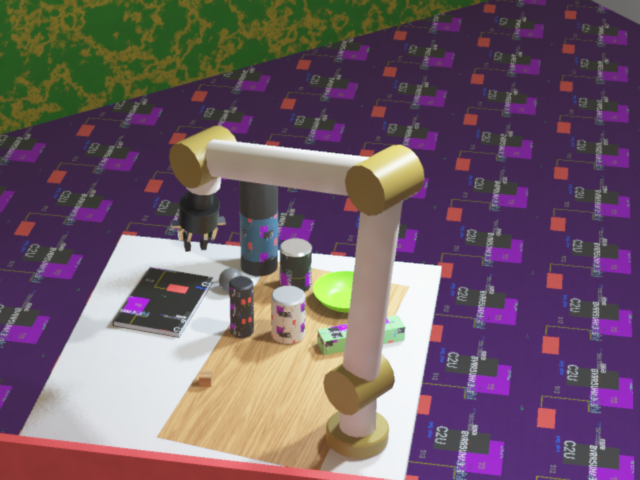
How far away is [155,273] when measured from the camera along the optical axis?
356.1 centimetres

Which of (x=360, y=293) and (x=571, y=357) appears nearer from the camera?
(x=360, y=293)

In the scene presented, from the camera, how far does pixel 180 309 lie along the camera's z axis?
343.9cm

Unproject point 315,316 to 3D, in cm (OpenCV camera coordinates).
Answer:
(-1.0, 17.2, 344.6)

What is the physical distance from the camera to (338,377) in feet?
9.720

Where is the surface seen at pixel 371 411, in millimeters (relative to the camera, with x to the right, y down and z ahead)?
(101, 337, 3014)

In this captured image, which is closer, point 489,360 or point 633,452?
point 633,452

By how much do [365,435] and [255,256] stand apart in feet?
2.185

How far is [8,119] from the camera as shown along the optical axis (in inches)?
234.60

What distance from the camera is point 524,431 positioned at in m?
4.477

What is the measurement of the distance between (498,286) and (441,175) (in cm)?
75.4

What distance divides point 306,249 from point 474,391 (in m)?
1.332

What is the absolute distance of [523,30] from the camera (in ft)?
22.483

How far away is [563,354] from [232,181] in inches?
59.69

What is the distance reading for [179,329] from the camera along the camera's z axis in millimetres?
3374

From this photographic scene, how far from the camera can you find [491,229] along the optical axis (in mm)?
5421

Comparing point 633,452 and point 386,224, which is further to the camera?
point 633,452
